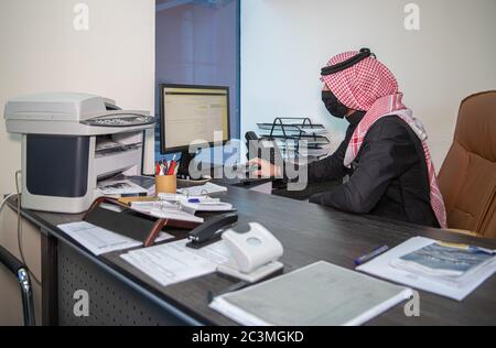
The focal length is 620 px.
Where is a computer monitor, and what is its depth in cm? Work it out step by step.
Pixel: (192, 118)
Edge pixels: (165, 153), (216, 86)
Size in pixels = √((216 − 165)² + (153 − 86)²) = 84 px
Real size ≈ 38.2 cm
Distance = focal length × real size / size in pixels = 620 × 38.2 / 84 = 282.0 cm
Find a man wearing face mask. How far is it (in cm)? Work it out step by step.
Pixel: (375, 148)
Edge pixels: (337, 55), (403, 220)
Size in pixels = √((403 − 337)² + (220 − 55)²) = 178 px
Real size ≈ 69.1 cm
Distance = focal length × real size / size in pixels = 620 × 69.1 / 178 = 240.7 cm
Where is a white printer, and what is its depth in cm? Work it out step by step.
Pixel: (74, 147)
Edge pixels: (22, 160), (153, 127)
Size in pixels = √((153 − 22)² + (160 − 127)²) = 135 px
Real size ≈ 45.7 cm
Distance = focal length × real size / size in pixels = 620 × 45.7 / 135 = 209.9 cm
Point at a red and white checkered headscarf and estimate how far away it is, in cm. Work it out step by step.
Pixel: (379, 105)
Edge pixels: (340, 54), (445, 226)
Size in pixels = √((445 − 340)² + (226 − 54)²) = 202 px
Real size ≈ 82.6 cm
Distance = focal length × real size / size in pixels = 620 × 82.6 / 202 = 253.5 cm
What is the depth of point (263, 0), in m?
3.70
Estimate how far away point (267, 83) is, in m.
3.72
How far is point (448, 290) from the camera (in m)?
1.55
